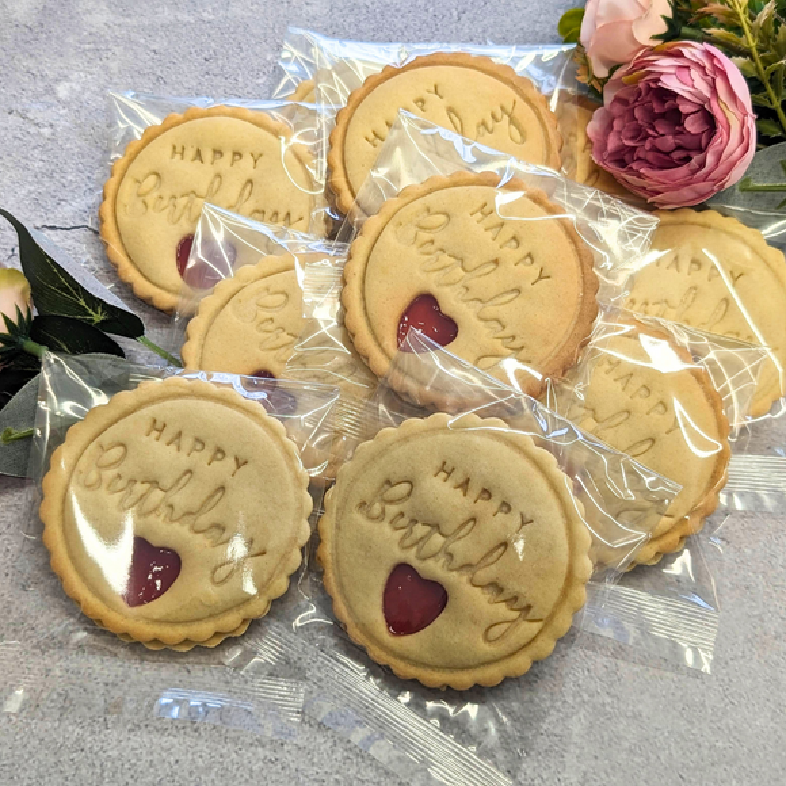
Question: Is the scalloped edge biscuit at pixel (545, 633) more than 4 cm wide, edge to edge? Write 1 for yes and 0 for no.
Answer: 1

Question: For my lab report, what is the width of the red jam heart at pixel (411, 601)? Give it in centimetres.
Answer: Approximately 1.6 cm.

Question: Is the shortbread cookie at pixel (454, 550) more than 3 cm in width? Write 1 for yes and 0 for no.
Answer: 1

